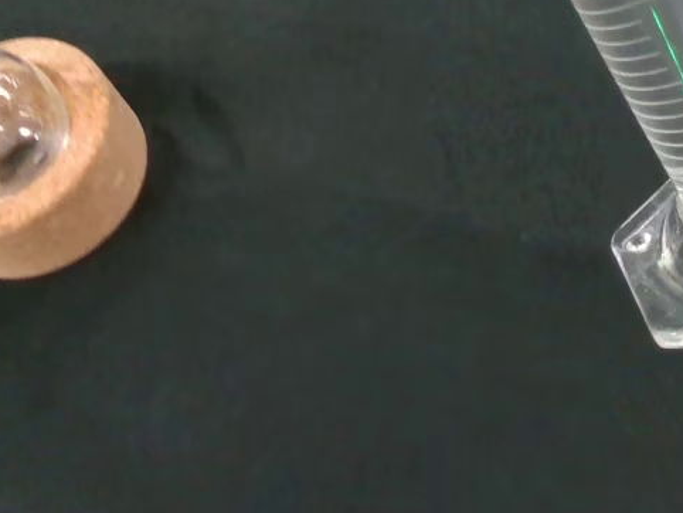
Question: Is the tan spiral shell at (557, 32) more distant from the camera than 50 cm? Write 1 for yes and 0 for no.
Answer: This photo doesn't show any tan spiral shell.

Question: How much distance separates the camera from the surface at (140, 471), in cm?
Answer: 25.4 cm

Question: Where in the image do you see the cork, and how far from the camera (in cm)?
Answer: (37, 196), 27.0 cm

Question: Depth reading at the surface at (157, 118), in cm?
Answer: 30.9 cm

